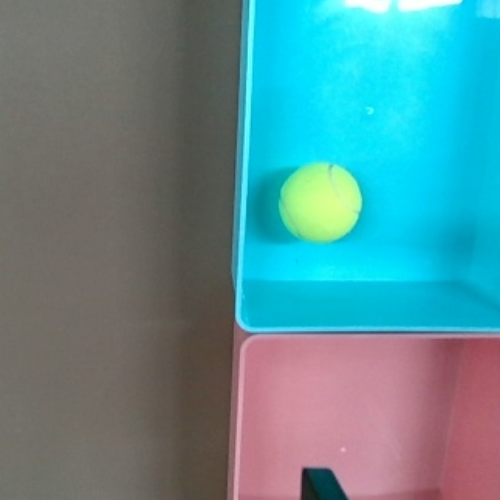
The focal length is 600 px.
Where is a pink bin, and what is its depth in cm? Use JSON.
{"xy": [418, 418], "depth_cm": 58.9}
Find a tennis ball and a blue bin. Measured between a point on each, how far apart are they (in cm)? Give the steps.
Tennis ball: at (318, 197), depth ≈ 47.2 cm
Blue bin: at (421, 27), depth ≈ 49.5 cm
Gap in the image plane ≈ 17.2 cm
Depth gap = 49.5 - 47.2 = 2.3 cm
Total distance = sqrt(gap in the image plane^2 + depth gap^2) = sqrt(17.2^2 + 2.3^2) = 17.4 cm
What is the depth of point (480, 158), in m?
0.52
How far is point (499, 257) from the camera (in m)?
0.51
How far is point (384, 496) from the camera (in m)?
0.61
